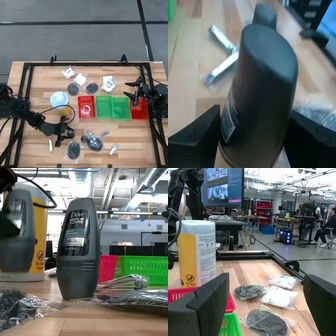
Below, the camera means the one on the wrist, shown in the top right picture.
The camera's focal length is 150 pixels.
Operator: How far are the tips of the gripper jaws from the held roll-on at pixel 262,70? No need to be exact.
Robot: Estimated at 0.06 metres.
